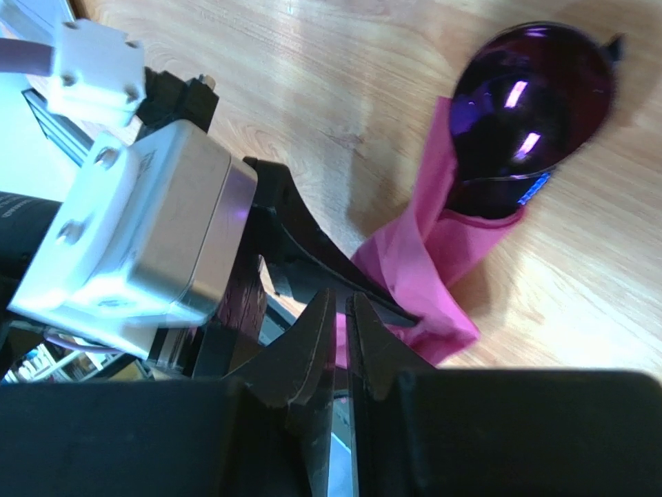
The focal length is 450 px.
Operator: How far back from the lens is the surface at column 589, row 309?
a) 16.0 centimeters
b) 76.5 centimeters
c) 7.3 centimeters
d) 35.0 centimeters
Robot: a
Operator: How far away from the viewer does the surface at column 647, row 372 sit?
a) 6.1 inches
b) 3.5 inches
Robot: a
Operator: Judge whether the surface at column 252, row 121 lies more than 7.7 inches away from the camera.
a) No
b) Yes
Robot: b
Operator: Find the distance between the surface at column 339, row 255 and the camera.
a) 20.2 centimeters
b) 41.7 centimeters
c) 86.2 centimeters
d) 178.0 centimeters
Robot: a
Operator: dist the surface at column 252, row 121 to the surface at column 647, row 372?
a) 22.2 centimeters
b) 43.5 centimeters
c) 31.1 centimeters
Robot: a
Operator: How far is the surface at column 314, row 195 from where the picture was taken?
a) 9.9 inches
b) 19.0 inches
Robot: a
